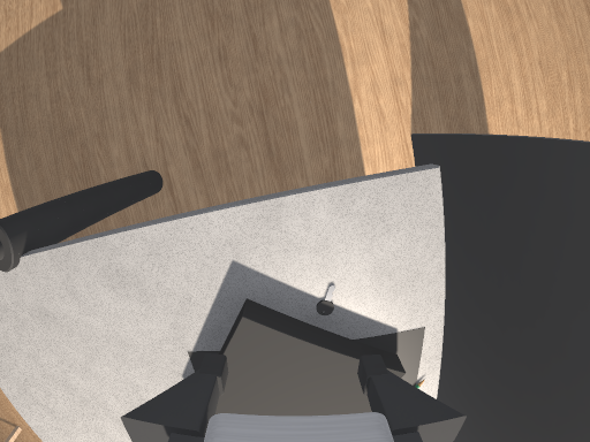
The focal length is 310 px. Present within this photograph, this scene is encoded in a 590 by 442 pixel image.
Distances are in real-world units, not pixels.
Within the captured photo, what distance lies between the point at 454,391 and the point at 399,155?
92.2 cm

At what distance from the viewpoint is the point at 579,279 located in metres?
0.357

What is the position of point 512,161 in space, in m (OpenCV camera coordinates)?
(0.444, -0.121, 0.510)

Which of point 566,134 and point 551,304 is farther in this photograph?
point 566,134

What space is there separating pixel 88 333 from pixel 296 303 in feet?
1.172

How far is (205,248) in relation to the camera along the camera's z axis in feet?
1.228

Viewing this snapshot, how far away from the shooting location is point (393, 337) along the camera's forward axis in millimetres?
419

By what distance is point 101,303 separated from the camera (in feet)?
1.291

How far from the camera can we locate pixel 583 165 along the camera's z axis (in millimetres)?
319

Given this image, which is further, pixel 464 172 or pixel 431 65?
pixel 431 65

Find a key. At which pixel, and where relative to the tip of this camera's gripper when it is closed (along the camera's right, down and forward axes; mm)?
[326,303], offset (43, 40, 261)

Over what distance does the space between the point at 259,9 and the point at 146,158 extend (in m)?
0.670

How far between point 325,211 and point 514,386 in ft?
2.279

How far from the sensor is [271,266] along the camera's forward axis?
38.3 cm

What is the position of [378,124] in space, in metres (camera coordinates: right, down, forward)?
(0.293, -0.337, 1.013)

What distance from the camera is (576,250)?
1.183 feet

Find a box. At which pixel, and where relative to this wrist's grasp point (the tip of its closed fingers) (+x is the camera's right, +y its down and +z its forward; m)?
(293, 367), offset (-0.002, 0.125, 0.239)

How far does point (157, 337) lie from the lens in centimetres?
41.0

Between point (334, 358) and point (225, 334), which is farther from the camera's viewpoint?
point (225, 334)
